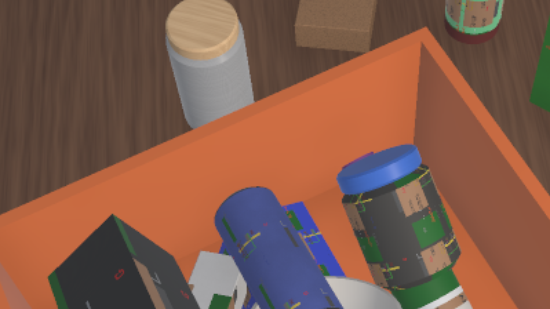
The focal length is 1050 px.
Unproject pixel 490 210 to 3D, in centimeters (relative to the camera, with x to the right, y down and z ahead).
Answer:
(17.8, 4.6, 87.1)

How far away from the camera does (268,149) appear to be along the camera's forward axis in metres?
0.880

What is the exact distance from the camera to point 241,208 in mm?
798

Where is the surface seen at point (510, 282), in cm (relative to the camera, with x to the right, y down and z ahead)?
(20.2, 10.9, 89.6)

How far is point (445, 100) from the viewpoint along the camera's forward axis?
86.1cm

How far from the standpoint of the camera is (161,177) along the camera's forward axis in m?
0.840

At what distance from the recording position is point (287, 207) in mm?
893

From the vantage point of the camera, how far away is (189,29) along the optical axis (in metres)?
0.924

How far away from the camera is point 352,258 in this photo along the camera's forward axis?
0.944m

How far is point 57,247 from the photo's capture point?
0.850 meters

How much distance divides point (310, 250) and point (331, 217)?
0.336 feet
